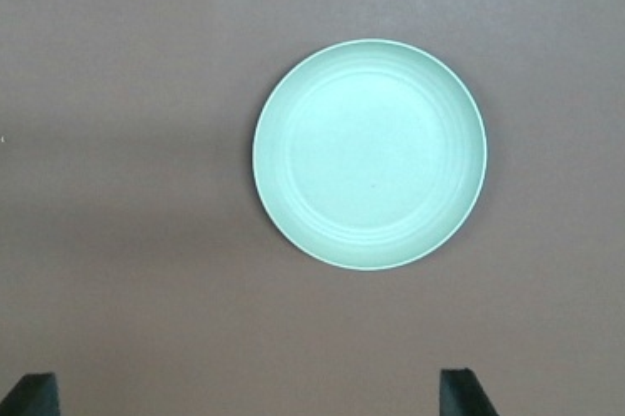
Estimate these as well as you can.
Prompt: How much is the width of the green plate? A rough figure will do. Answer in a sentence.
Response: Side to side, the width of the green plate is about 222 millimeters.

Prompt: The green plate — depth? A rough figure will do. Answer in a sentence.
Response: The z-distance from the camera to the green plate is 635 millimeters.

